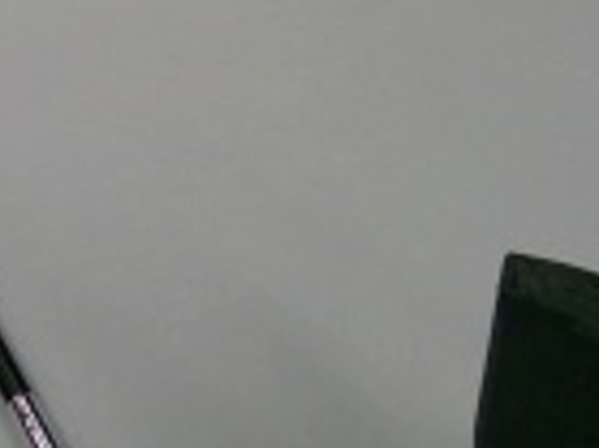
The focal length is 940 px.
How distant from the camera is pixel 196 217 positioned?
0.726 ft

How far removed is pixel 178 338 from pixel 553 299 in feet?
0.38

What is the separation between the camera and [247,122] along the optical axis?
0.24 m

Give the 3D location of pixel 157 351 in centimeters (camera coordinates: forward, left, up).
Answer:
(19.5, 3.0, -2.7)

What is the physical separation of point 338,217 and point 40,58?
0.308ft

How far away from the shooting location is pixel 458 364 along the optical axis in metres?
0.20

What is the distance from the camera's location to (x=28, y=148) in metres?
0.23

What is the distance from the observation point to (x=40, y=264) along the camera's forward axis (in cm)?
20.5

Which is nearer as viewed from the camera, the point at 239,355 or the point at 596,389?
the point at 596,389

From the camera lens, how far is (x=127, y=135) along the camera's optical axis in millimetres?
236

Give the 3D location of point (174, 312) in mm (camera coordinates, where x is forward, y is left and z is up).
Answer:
(202, 27, -19)

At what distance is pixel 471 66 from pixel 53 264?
0.13m

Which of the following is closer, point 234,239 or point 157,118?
point 234,239

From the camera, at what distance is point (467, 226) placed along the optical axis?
23.1cm

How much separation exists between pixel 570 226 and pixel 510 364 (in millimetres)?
143

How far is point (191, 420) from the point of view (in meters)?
0.19

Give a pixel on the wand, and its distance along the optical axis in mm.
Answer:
[6, 364], 183 mm

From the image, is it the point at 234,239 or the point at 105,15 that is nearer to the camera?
the point at 234,239
